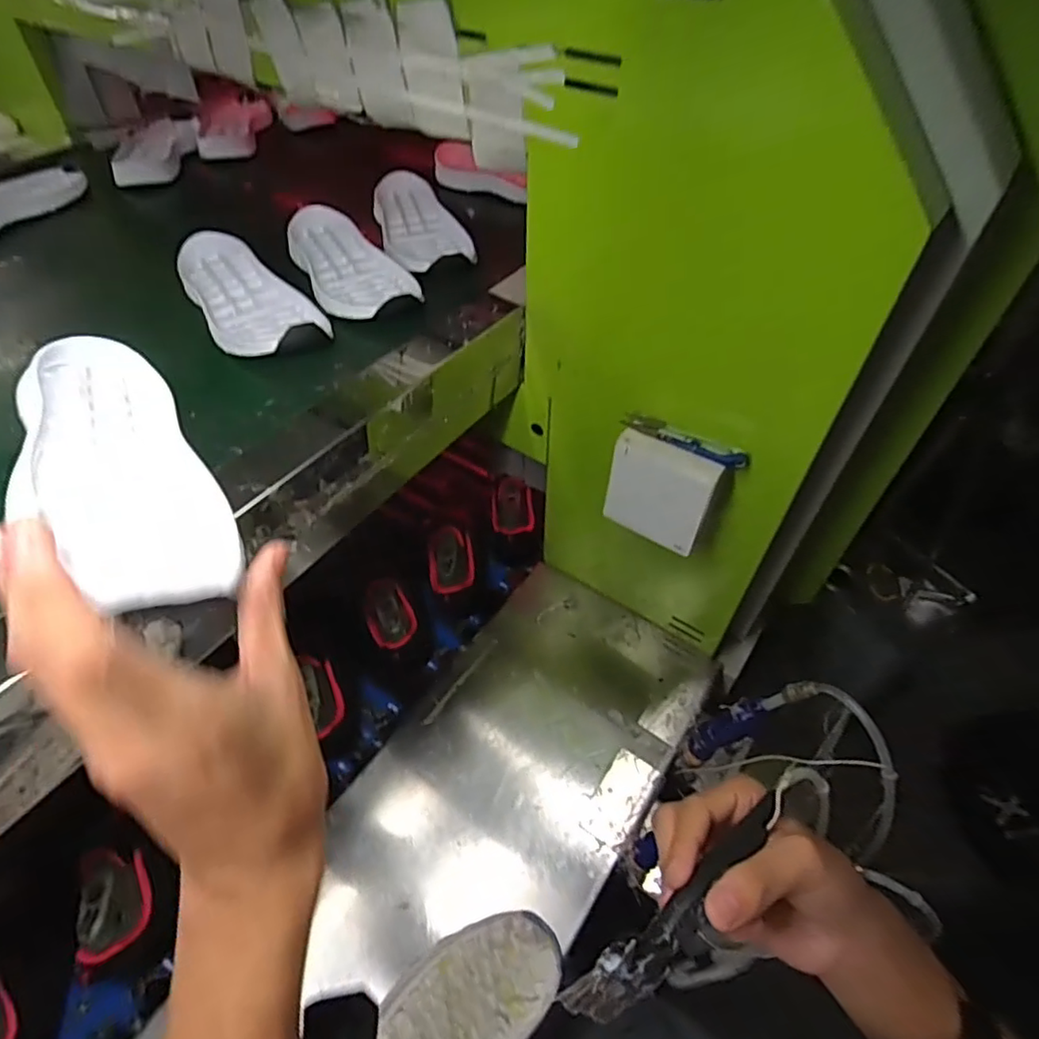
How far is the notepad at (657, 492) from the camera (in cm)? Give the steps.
Opposite edges: (609, 471), (710, 512)
Real span: about 8.9 cm
Span in the image = sqrt((710 - 609)^2 + (512 - 471)^2) = 109 px
Focal length: about 600 px
Depth = focal length * real span / span in the image = 600 * 8.9 / 109 = 49.0 cm
